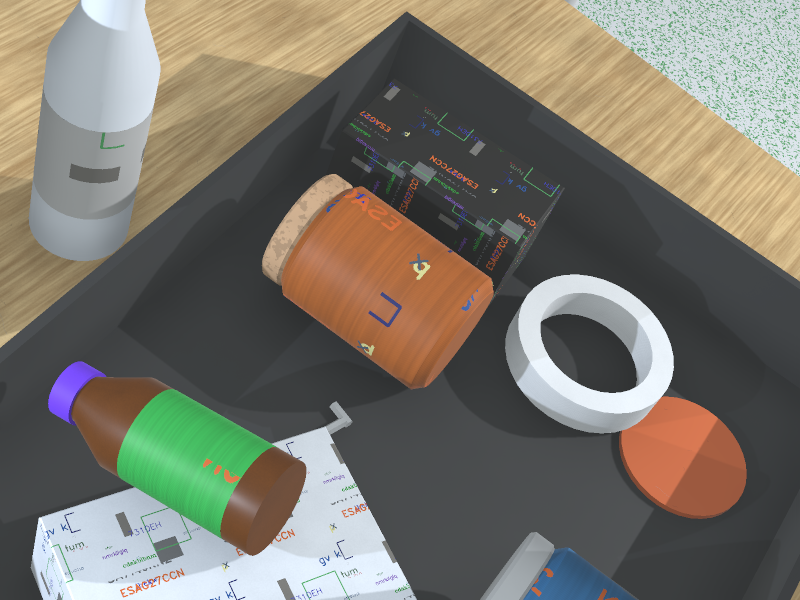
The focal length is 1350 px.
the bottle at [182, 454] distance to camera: 25.2 inches
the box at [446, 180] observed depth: 32.6 inches
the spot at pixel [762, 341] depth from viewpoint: 35.8 inches
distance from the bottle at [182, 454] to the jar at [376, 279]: 7.1 inches
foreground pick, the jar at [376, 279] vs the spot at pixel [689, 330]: the jar at [376, 279]
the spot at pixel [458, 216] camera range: 32.4 inches
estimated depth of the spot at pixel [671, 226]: 35.2 inches
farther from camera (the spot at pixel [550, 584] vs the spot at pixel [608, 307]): the spot at pixel [608, 307]
